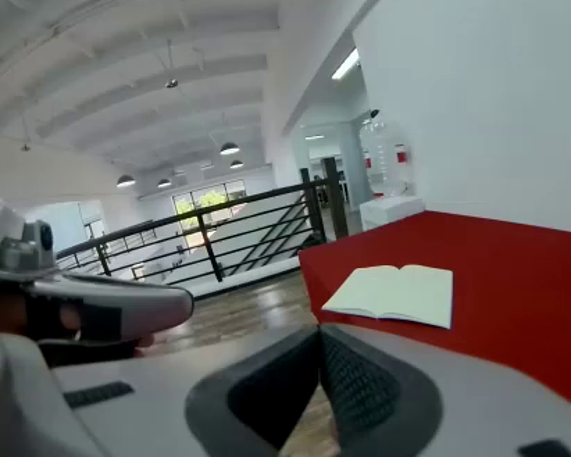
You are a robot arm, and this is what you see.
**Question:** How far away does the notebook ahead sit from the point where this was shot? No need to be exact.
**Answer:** 0.5 meters

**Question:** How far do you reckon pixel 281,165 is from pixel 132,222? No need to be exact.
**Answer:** 5.4 meters

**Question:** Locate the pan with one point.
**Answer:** Not found

